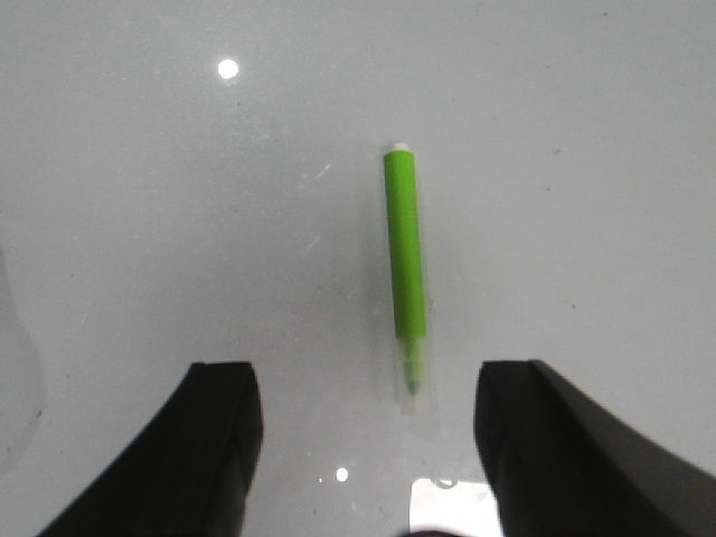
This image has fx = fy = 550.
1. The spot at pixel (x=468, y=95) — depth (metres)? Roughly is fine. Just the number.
0.30
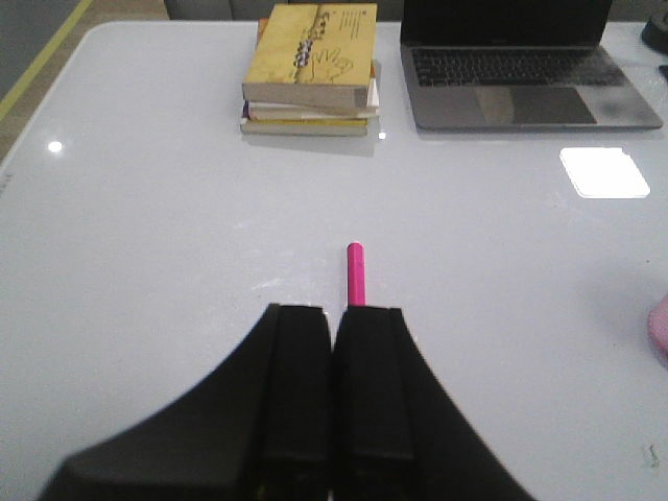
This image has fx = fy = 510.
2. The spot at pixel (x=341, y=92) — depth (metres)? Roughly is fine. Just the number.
0.58
